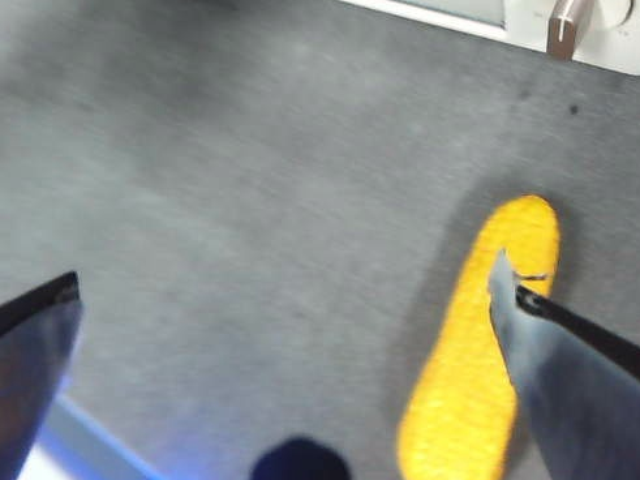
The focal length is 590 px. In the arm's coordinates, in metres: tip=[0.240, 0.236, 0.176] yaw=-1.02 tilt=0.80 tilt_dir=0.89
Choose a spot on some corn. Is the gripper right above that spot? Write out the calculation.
Corn: pixel (477, 360)
Where the gripper would land: (400, 353)
Error right in the image ≈ 0.035 m
Error up in the image ≈ -0.006 m
Image right, in the arm's axes = (cos(yaw), sin(yaw)) = (cos(-1.02), sin(-1.02)) = (0.523, -0.852)
Image up, in the arm's axes = (-sin(yaw), cos(yaw)) = (0.852, 0.523)
Move = error right × image right + error up × image up = 0.035 × (0.523, -0.852) + (-0.006) × (0.852, 0.523) = (0.013, -0.033) m
Target = tip + move = (0.240, 0.236) + (0.013, -0.033) = (0.253, 0.203) m
Length of the move = √(0.013² + (-0.033)²) = 0.035 m
Lined up (within 0.02 m)? 0.035 ≥ 0.02, so no
